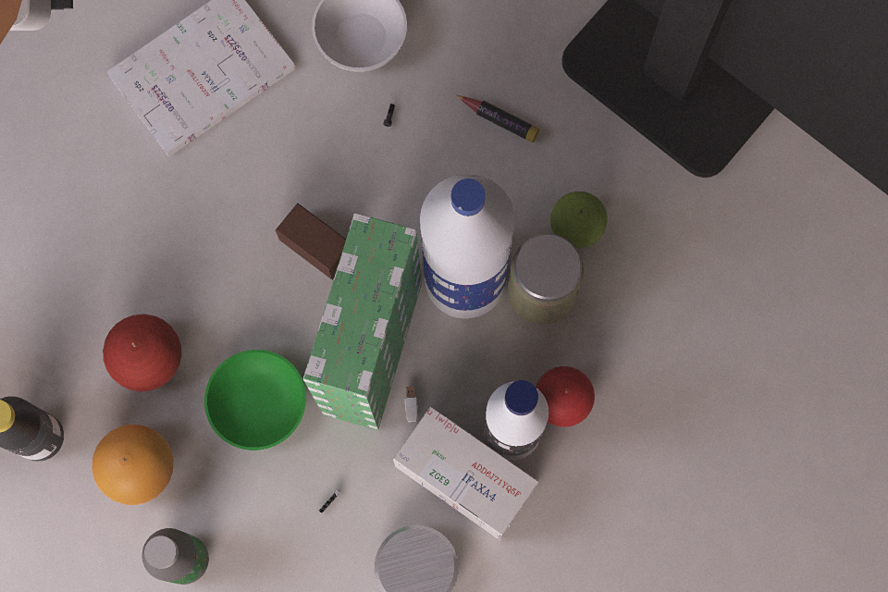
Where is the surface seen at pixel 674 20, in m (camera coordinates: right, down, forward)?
(0.230, -0.274, 1.504)

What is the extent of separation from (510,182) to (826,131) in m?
0.340

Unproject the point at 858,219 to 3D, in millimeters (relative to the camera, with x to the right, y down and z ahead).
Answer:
(450, -83, 1637)

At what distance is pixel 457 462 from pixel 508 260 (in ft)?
0.686

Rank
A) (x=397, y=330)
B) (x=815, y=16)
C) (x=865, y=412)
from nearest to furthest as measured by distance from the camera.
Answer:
(x=815, y=16) < (x=397, y=330) < (x=865, y=412)

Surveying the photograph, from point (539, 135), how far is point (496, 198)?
0.307m

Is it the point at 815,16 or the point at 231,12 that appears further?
the point at 231,12

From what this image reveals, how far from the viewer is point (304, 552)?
5.120 feet

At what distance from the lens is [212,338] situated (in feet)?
5.289

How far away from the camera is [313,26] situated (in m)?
1.653

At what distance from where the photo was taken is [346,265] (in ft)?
4.591

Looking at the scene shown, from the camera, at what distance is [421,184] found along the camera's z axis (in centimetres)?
164.9

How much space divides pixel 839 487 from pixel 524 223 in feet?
1.419

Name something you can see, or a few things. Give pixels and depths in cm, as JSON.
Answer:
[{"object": "marker", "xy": [501, 118], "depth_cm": 164.8}, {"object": "block", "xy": [312, 240], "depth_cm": 159.0}]

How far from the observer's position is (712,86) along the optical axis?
1.662m

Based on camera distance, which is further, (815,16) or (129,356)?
(129,356)

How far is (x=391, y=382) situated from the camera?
1589mm

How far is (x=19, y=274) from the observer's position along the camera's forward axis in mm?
1629
